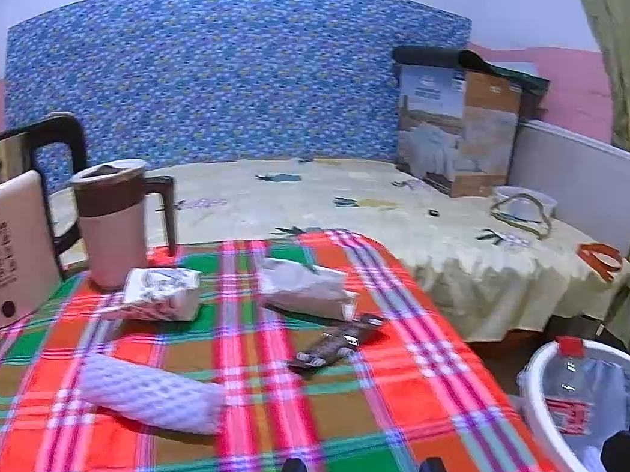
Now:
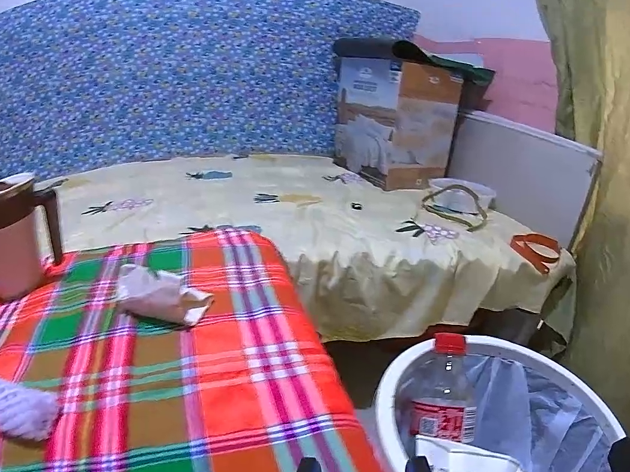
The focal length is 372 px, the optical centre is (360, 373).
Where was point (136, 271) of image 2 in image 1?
[286, 264]
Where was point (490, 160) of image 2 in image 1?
[550, 168]
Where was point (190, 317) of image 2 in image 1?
[344, 313]
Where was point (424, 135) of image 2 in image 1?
[486, 143]
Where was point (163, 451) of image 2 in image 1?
[359, 442]
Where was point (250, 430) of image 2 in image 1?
[437, 420]
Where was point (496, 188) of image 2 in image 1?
[556, 197]
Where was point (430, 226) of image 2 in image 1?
[505, 234]
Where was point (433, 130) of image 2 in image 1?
[495, 138]
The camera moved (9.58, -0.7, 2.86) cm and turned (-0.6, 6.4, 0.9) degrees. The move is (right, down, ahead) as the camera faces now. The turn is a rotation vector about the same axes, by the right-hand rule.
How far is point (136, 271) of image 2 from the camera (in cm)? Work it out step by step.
Same point in image 1: (286, 264)
Lens distortion: too large to triangulate
Estimated depth ≈ 27.8 cm
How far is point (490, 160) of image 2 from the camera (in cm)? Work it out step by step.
Same point in image 1: (550, 168)
Lens distortion: too large to triangulate
Estimated depth ≈ 113.8 cm
